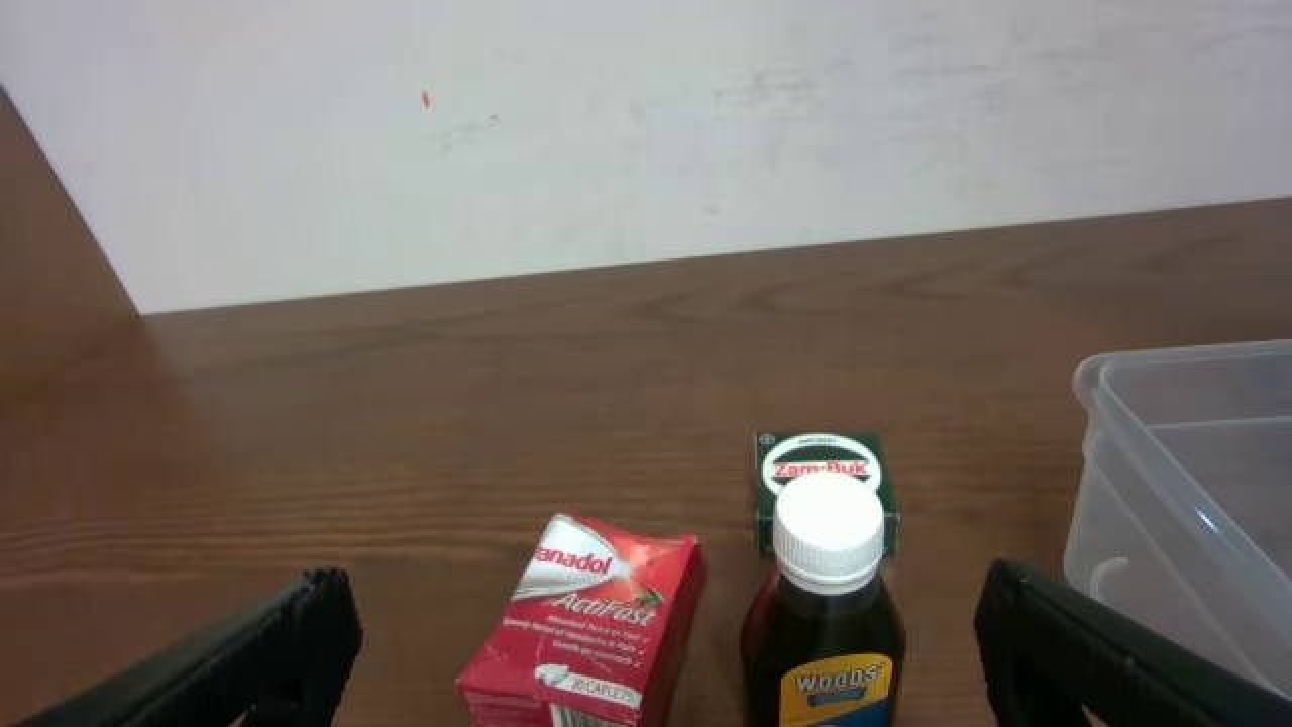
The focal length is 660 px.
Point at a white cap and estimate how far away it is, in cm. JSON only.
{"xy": [828, 526], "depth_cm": 17.7}
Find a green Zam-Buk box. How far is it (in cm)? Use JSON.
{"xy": [792, 455], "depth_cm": 32.8}
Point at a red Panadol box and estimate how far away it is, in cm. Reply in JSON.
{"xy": [576, 665], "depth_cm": 23.5}
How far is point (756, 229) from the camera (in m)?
0.595
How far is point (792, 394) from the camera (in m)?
0.418
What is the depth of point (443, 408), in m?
0.453
